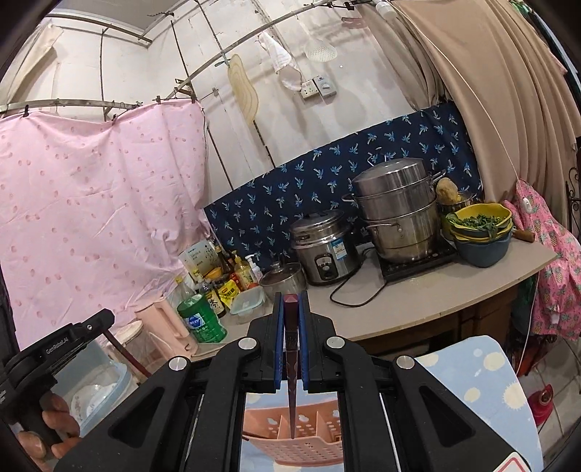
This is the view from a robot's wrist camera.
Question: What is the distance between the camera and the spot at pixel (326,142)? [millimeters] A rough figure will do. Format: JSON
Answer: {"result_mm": 1049}

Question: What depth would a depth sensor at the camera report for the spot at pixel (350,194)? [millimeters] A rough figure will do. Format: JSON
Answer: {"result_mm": 997}

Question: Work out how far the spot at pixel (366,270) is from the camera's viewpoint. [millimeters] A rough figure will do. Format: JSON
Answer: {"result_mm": 868}

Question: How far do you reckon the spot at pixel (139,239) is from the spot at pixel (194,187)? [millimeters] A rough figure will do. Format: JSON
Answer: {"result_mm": 452}

